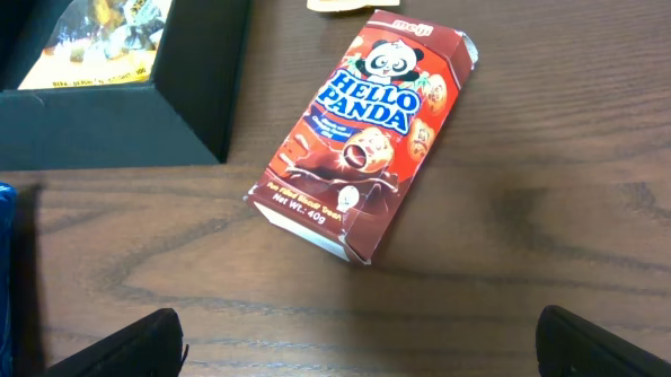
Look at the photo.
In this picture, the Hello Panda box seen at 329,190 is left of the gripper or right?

left

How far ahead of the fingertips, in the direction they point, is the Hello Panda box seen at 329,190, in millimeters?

92 millimeters

